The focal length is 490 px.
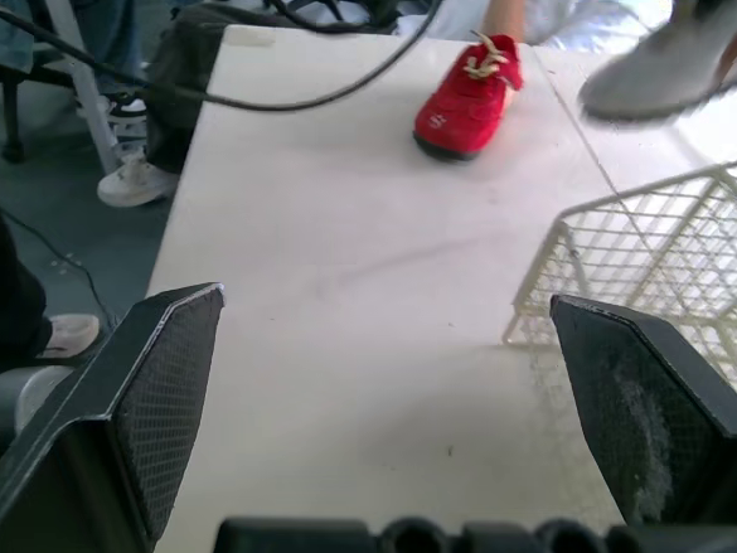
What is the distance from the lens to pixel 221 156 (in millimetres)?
424

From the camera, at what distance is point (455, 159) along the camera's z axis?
1.448 feet

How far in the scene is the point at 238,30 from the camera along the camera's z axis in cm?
60.1

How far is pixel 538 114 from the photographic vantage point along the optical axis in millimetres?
504

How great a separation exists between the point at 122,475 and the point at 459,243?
1.091 ft

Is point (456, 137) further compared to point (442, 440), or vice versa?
point (456, 137)

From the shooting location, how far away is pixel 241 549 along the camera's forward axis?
4.5cm

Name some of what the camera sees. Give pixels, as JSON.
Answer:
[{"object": "grey floor", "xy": [67, 248]}]

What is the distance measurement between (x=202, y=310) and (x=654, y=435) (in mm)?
76

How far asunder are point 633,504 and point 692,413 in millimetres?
19

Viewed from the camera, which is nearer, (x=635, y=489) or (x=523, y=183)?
(x=635, y=489)

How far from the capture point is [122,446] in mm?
60

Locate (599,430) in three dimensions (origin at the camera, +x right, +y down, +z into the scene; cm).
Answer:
(3.9, 2.6, 8.3)

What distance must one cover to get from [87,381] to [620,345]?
0.08 m

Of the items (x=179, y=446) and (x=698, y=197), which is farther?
(x=698, y=197)

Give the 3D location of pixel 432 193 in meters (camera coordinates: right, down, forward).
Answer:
(0.053, -0.069, 0.410)

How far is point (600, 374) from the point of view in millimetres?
84

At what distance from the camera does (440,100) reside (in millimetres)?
439
